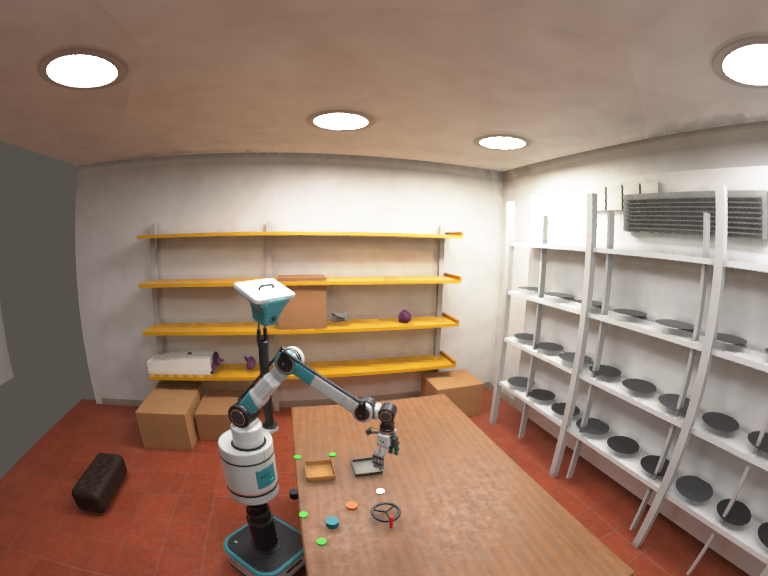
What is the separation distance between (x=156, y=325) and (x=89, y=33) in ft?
10.494

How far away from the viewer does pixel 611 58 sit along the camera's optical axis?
1.223 meters

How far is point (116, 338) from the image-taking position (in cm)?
338.6

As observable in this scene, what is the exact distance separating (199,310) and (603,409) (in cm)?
417.3

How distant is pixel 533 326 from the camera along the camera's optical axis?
11.576 feet

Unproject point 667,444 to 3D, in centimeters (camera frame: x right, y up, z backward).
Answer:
(184.0, -101.5, -163.6)

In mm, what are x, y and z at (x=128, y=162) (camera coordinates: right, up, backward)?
(-2919, 1434, -3162)

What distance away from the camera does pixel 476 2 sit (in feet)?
3.385

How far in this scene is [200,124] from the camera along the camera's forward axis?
2.437 m

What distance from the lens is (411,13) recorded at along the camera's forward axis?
1.154 m

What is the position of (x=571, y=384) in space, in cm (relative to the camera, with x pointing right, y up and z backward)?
(152.8, -78.6, -255.4)

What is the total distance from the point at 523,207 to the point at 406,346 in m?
2.221

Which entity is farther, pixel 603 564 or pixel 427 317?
pixel 427 317

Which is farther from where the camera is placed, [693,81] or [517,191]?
[517,191]

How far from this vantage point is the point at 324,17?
1180mm

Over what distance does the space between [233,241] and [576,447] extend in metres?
3.927

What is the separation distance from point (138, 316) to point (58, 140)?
2169mm

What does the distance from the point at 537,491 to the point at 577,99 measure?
7.493 feet

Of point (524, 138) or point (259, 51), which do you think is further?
point (524, 138)

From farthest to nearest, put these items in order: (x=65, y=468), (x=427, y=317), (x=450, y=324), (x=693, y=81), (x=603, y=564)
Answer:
(x=427, y=317) → (x=450, y=324) → (x=65, y=468) → (x=693, y=81) → (x=603, y=564)

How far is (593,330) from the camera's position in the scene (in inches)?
105.95

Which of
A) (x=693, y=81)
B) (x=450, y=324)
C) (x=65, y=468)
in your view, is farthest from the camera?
(x=450, y=324)

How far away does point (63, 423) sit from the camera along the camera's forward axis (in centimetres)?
273.9
